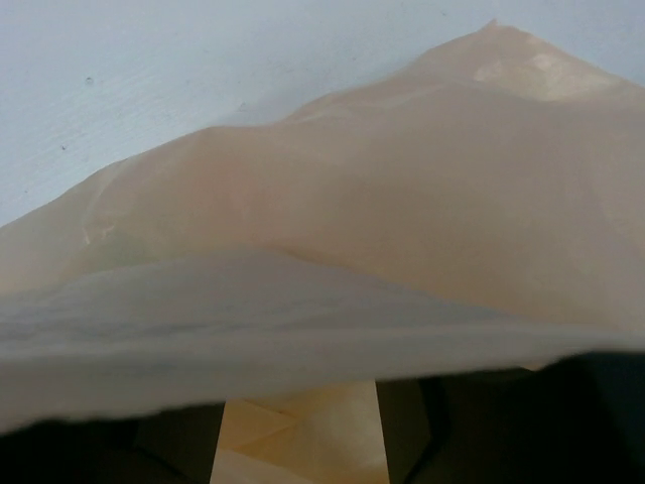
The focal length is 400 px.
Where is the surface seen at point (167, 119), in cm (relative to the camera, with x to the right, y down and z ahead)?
(-8.1, -6.9, 21.1)

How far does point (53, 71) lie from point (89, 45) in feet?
0.08

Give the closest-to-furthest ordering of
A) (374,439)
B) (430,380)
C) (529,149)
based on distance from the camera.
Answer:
(430,380) < (374,439) < (529,149)

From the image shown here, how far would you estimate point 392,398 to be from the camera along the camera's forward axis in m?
0.12

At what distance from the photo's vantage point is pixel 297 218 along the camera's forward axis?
7.89 inches

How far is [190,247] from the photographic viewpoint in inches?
7.86

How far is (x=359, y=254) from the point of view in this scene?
20.0cm

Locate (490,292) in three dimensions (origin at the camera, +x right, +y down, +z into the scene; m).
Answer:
(0.084, 0.022, 0.192)

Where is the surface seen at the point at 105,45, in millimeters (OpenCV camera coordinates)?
(-116, -110, 212)

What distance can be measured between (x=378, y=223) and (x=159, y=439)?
143 millimetres

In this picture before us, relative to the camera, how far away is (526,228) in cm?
20.4

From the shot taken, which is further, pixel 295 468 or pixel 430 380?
pixel 295 468

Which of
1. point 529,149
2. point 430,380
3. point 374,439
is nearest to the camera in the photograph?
point 430,380

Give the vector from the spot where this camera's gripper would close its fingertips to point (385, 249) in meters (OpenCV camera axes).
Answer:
(0.039, -0.016, 0.050)

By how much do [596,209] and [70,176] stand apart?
0.28 metres

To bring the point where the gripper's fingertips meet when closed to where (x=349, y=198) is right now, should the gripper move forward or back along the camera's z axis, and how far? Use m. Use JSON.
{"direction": "forward", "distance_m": 0.050}

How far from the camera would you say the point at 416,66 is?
219 mm

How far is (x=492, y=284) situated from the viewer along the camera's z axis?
0.19 m

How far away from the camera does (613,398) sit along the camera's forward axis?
35 millimetres

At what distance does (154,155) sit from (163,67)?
0.05m

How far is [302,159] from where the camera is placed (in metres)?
0.20

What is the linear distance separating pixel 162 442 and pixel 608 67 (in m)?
0.29

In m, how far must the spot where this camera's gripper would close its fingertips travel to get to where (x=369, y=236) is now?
0.06

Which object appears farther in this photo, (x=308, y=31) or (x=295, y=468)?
(x=308, y=31)

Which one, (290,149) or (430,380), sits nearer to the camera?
(430,380)

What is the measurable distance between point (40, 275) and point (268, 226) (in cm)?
11.6

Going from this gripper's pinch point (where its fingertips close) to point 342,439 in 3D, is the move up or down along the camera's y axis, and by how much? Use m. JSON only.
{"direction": "down", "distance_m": 0.066}
